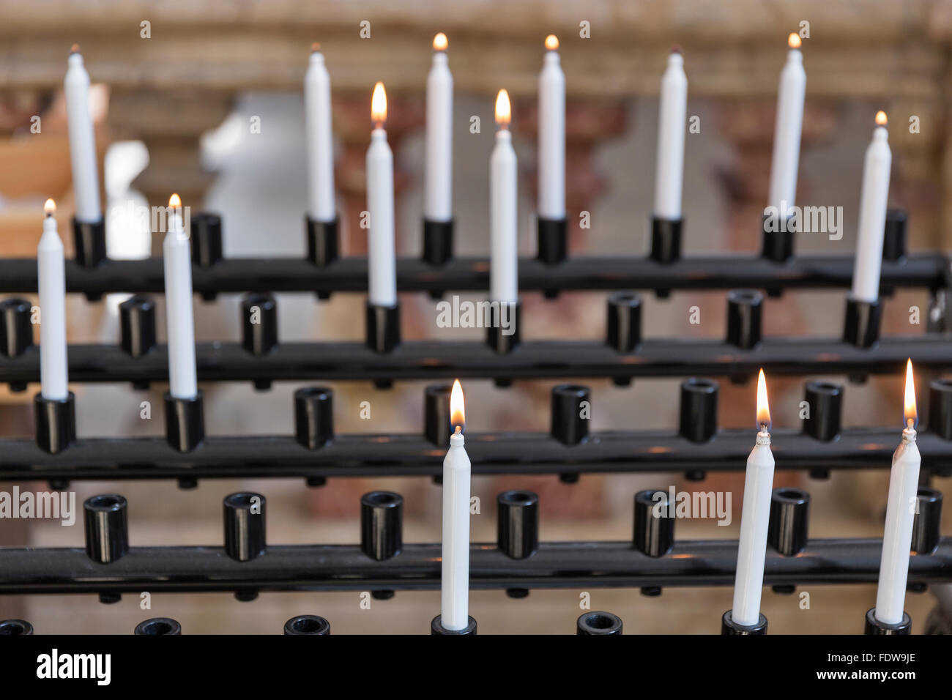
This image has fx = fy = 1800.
Question: Would the white wax candle body seen at (455, 537) go between two walls 0.03 meters apart? True or false?
Answer: true

Question: Set the gripper width for the empty candle holder seen at (381, 525): how wide is it?
Answer: Looks like 0.029 meters.

Question: How much length does the black metal socket seen at (105, 526) have?
Answer: It comes to about 0.048 meters.

Question: What's the depth to the empty candle holder seen at (381, 525)?
Answer: Looks like 1.235 meters.

Question: How far is the black candle holder seen at (56, 422) from me, looking through this camera?
Answer: Approximately 1.266 meters.

Question: The lit candle seen at (900, 515), the candle flame seen at (909, 397): bigger?
Answer: Probably the lit candle.

Question: how long the empty candle holder seen at (381, 525) in real life
Answer: 0.072 meters or so.

Question: Estimate how far from the lens the white wax candle body seen at (455, 537) is.
Answer: Looks like 1.114 meters.

